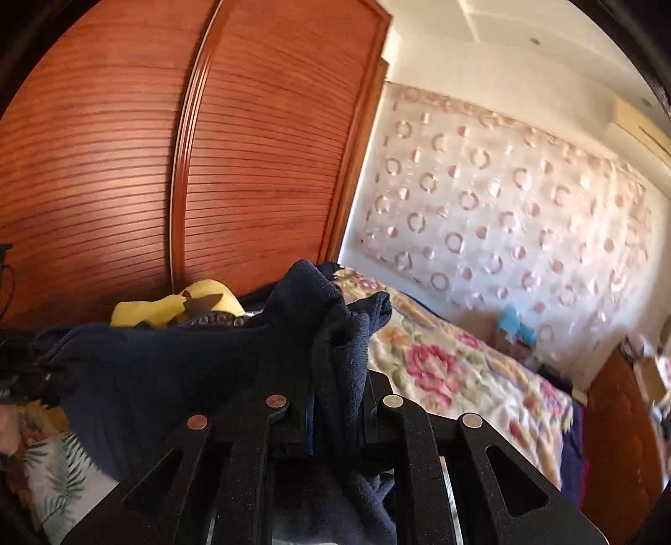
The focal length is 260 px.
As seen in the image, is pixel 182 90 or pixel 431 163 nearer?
pixel 182 90

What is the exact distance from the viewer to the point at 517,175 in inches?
48.09

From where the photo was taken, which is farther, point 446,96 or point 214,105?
point 446,96

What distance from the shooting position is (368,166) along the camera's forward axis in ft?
5.971

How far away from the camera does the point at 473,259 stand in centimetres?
154.5

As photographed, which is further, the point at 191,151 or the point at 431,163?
the point at 431,163

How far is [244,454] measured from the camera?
53mm

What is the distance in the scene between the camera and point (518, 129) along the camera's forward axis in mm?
1118

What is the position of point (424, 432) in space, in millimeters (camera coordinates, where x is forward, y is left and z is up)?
(61, -24, -40)

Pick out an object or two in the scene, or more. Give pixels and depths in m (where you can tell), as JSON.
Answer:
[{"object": "floral bedspread", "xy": [453, 369], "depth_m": 0.843}, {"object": "wooden wardrobe", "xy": [126, 168], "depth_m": 0.404}, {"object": "navy garment", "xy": [168, 369]}]

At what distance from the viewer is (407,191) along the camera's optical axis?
5.583ft

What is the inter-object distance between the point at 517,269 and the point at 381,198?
3.599 ft

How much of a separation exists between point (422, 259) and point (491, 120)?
112.3 centimetres

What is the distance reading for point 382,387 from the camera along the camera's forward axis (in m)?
0.086

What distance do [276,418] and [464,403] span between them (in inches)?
33.04

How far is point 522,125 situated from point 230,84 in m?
1.665

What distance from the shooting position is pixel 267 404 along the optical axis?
0.239ft

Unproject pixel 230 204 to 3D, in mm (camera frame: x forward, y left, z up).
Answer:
(697, 308, 245)
